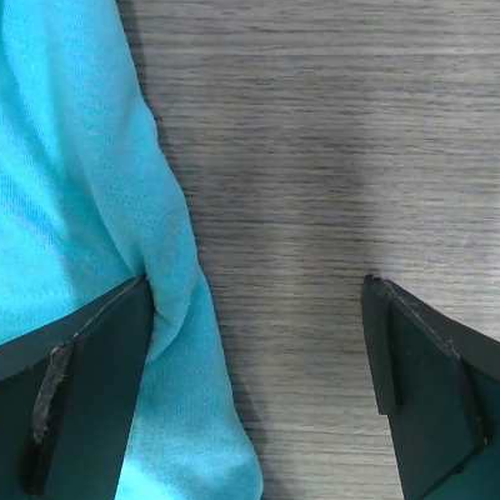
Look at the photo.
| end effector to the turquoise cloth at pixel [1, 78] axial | 3.0 cm |
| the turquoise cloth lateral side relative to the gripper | left |
